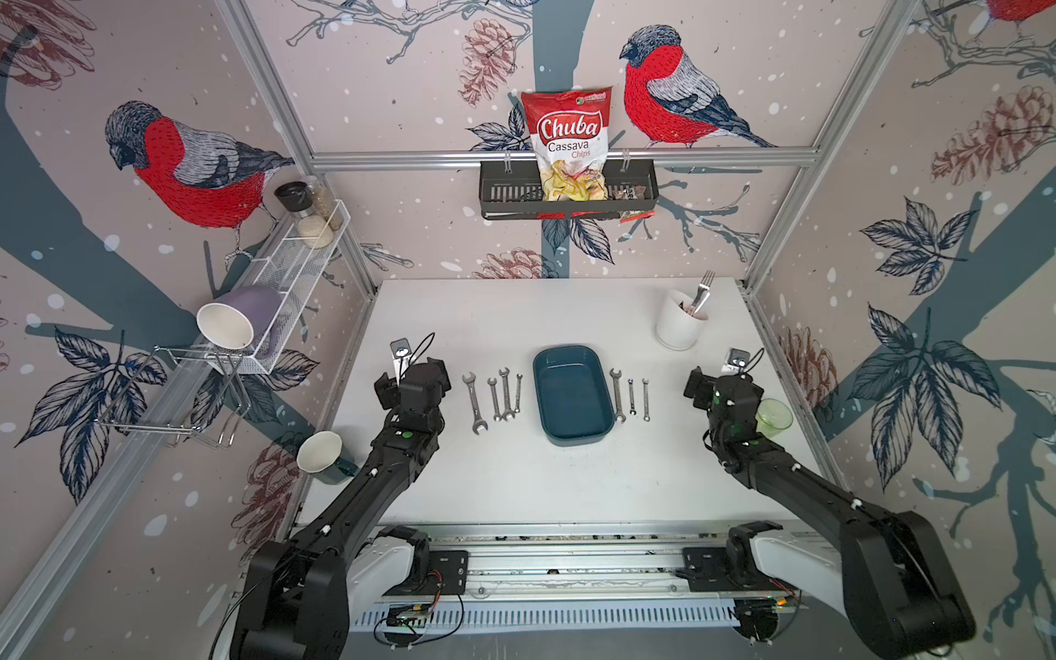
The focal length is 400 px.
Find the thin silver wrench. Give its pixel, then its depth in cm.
(518, 408), 97.2 cm
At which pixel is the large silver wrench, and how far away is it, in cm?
(479, 424), 94.0 cm
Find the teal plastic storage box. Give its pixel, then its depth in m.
(572, 385), 1.003 m
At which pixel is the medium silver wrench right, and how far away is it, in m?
(615, 374), 1.033 m
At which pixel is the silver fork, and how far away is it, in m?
(704, 287), 1.054 m
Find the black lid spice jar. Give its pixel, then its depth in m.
(315, 232), 0.845 m
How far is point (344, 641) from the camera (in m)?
0.43
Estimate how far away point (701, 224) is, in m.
1.15
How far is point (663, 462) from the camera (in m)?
0.88
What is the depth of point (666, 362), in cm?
106.4
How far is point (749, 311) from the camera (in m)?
1.20
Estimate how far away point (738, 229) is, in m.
1.17
